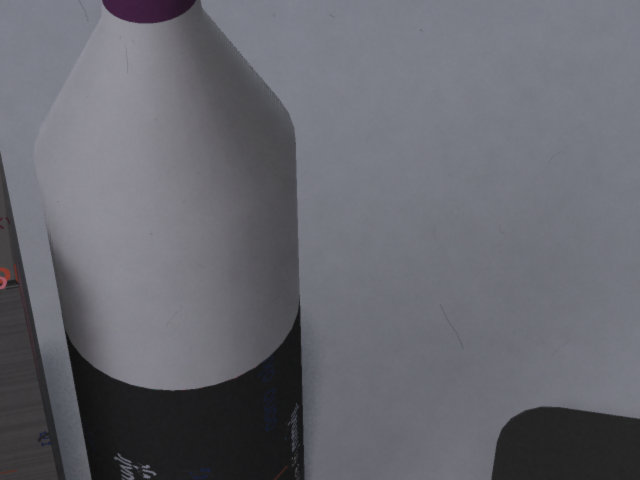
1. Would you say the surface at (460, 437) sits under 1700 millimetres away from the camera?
Yep.
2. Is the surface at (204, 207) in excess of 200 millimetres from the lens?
Yep.
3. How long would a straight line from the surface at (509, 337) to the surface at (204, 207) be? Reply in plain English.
Close to 310 millimetres.
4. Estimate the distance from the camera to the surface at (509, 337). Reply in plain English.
802 millimetres or so.
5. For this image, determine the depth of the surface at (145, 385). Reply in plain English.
About 582 millimetres from the camera.
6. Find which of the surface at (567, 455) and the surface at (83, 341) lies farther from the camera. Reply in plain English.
It would be the surface at (567, 455).
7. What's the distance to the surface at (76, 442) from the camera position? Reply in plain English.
Close to 760 millimetres.
